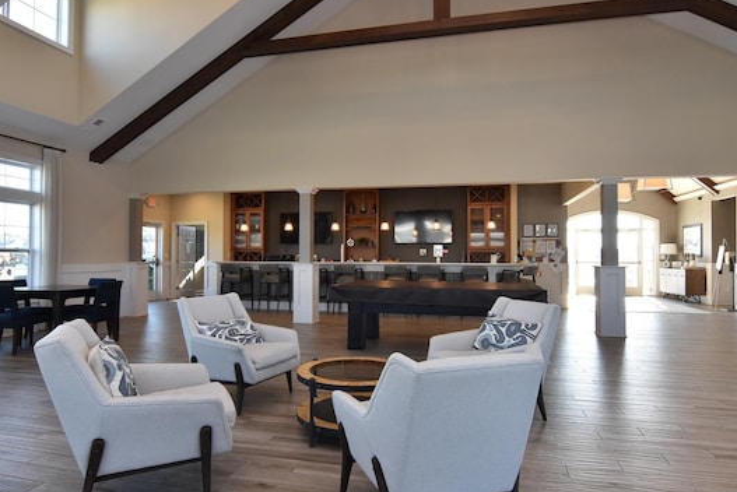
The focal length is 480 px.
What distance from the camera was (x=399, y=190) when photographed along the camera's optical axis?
489 inches

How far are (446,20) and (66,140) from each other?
6279mm

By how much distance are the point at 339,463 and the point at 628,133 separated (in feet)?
22.0

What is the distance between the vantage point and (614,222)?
7497 millimetres

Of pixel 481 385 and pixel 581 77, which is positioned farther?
pixel 581 77

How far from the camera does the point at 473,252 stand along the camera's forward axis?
11803mm

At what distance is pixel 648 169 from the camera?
7.25 meters

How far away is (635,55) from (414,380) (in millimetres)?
7466

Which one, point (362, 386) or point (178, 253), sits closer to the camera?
point (362, 386)

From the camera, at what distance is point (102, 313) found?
6.49m

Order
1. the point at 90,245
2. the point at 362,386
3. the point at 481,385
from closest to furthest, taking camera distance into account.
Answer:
the point at 481,385
the point at 362,386
the point at 90,245

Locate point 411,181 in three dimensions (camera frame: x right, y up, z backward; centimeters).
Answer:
(71, 108, -801)

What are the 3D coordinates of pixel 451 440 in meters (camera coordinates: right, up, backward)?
(0.33, -0.78, -1.92)

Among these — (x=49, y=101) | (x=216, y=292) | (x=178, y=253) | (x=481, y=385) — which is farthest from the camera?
(x=178, y=253)

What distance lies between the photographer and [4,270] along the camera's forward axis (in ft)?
23.0

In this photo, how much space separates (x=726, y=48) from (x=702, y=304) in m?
7.30

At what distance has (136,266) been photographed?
30.7 ft

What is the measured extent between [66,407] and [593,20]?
310 inches

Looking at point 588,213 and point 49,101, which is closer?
point 49,101

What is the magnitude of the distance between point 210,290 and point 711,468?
933 centimetres

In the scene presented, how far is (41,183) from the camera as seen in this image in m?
7.44

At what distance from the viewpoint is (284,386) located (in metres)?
4.50

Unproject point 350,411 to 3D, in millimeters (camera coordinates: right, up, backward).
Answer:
(-86, -766, -2219)
